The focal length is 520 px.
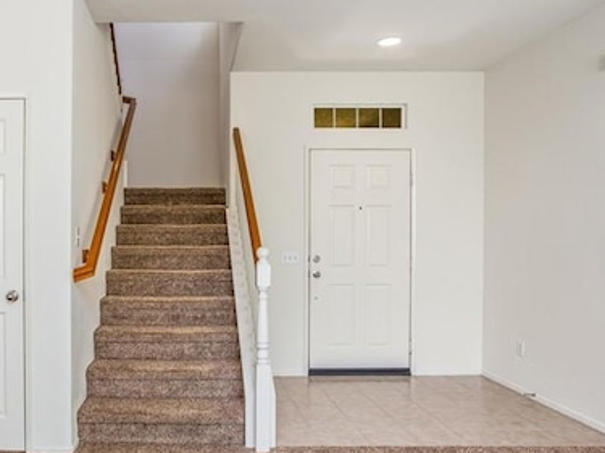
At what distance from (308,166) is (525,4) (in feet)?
6.66

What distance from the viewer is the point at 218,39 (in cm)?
618

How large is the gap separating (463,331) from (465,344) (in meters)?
0.12

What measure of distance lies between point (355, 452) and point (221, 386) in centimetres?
91

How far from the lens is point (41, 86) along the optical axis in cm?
282

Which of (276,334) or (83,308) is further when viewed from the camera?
(276,334)

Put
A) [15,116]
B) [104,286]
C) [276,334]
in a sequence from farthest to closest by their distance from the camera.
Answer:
[276,334], [104,286], [15,116]

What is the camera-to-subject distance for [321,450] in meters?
3.03

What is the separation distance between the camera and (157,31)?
20.1 ft

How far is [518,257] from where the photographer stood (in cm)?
459

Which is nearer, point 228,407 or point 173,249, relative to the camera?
point 228,407

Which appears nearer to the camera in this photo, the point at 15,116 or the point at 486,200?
the point at 15,116

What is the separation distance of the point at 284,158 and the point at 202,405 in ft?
8.04

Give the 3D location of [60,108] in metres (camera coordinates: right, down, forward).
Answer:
(-1.39, -0.68, 2.84)

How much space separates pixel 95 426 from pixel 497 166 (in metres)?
3.91

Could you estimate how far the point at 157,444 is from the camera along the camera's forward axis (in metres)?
2.97

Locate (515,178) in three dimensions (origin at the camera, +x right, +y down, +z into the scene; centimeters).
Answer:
(172, -39, 464)

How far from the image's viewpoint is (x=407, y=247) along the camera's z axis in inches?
198

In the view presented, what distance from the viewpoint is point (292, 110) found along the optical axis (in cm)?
486

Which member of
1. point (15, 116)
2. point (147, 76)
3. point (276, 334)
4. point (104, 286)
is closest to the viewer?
point (15, 116)

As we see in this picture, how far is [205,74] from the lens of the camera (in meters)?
6.24

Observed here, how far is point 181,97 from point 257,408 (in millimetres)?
4283

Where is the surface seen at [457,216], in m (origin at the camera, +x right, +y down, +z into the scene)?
(1.40, -0.08, 5.11)
